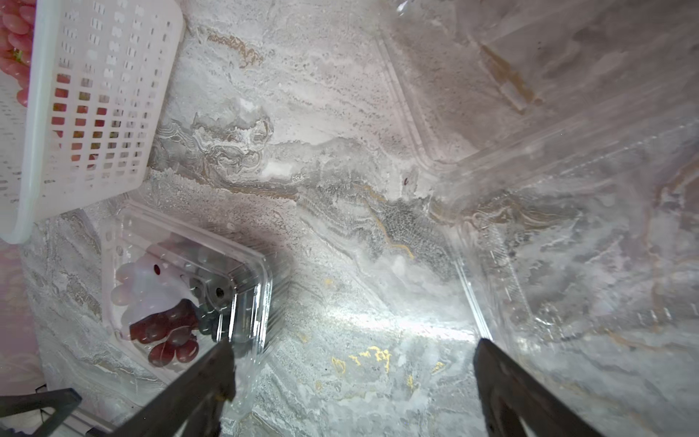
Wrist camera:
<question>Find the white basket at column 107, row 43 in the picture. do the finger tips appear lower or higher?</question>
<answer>lower</answer>
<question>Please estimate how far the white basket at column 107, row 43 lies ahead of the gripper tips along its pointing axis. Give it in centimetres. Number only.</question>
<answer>15.8</answer>
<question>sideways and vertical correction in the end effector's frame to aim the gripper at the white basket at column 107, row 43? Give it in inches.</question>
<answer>left 7.4 and up 4.5</answer>
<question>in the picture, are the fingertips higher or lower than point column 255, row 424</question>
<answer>higher</answer>
